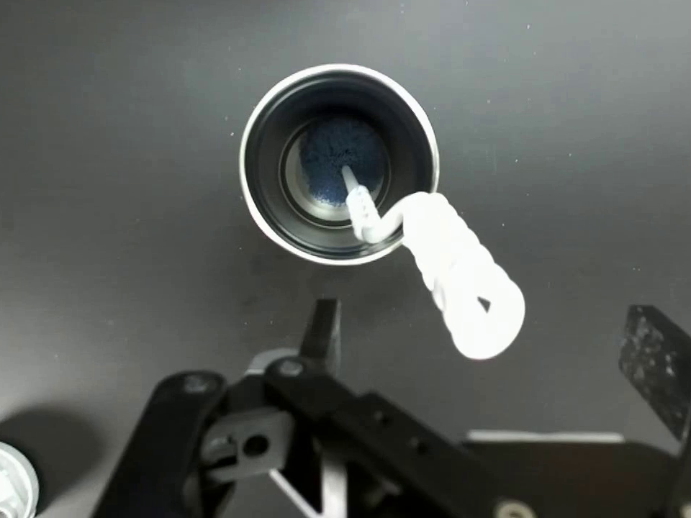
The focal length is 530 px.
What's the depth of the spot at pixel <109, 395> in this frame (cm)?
I'd estimate 48.0 centimeters.
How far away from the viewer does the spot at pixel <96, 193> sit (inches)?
Depth: 17.9 inches.
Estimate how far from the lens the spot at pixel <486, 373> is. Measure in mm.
Estimated at 489 millimeters.
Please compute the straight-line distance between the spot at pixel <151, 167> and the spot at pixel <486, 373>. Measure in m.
I get 0.348 meters.
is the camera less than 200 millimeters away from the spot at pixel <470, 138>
no
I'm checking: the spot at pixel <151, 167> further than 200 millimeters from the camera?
yes
